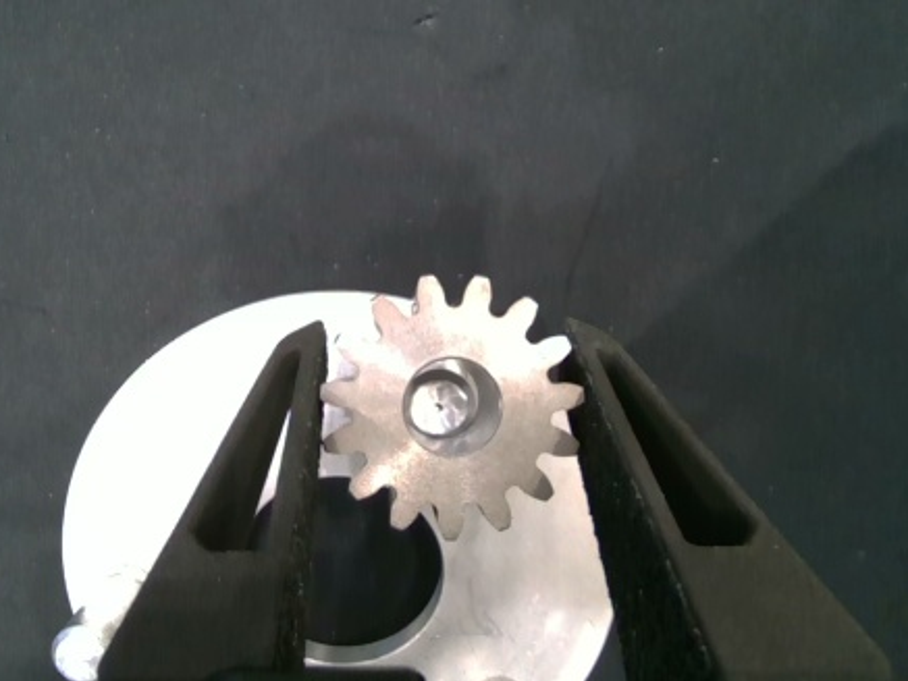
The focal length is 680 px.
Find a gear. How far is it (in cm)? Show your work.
Pixel: (449, 397)
Edge pixels: (397, 527), (496, 319)
Size in the image = √((496 - 397)² + (527 - 319)²) = 230 px
Real size ≈ 3.6 cm
Distance = focal length · real size / size in the image = 680 · 3.6 / 230 = 10.6 cm
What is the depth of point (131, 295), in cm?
16.1
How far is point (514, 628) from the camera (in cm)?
16.8
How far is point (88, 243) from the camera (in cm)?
15.9
